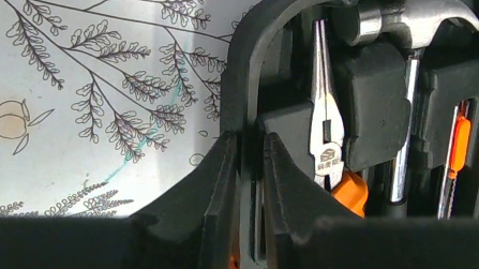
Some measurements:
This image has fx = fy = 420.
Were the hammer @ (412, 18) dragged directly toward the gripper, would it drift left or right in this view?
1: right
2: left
2: left

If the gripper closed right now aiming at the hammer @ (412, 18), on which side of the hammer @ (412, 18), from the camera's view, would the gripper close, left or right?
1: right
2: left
2: left

